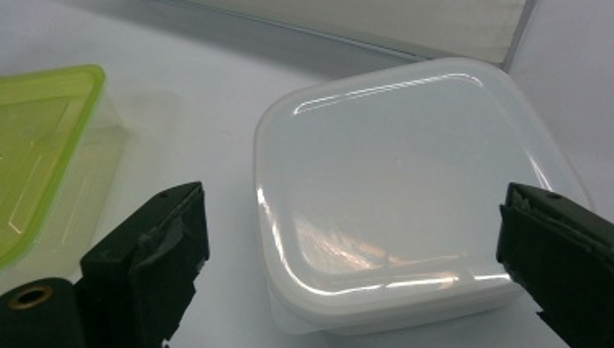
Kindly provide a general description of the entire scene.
A container with a shiny, translucent white lid rests on a pale surface between the dark jaws of a gripper. Part of a clear container with a green lid is visible at the left edge. A pale, flat object stands behind them at the top of the view.
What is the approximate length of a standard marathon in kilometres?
About 42.2 kilometres
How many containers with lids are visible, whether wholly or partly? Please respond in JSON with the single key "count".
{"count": 2}
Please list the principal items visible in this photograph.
White-lidded container, green-lidded container, dark gripper jaws
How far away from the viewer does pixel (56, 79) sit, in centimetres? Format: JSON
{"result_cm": 25.4}
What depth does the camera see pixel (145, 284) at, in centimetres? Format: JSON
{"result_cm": 6.7}
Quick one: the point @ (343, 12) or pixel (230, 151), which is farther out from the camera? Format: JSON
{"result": "point @ (343, 12)"}
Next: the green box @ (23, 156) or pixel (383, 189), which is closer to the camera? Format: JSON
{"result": "pixel (383, 189)"}
